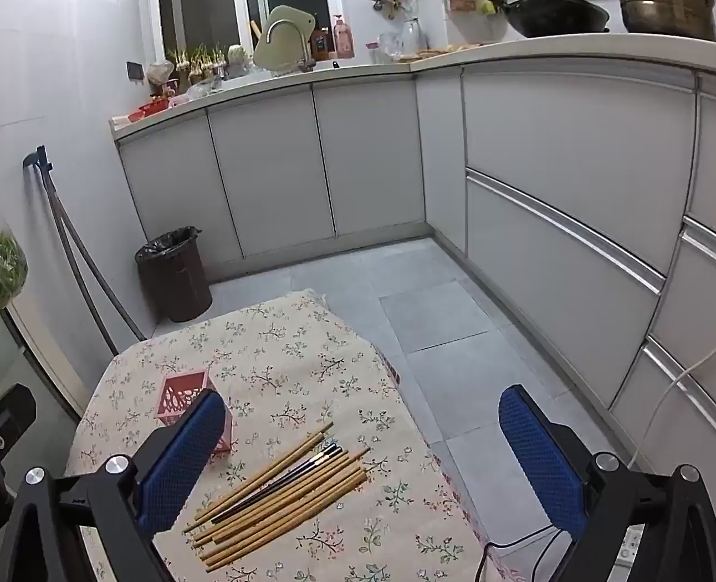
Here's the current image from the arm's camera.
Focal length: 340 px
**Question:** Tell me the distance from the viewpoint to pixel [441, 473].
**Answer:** 36.7 cm

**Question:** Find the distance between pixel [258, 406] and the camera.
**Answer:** 50.0 cm

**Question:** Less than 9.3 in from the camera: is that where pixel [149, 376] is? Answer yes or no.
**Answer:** no

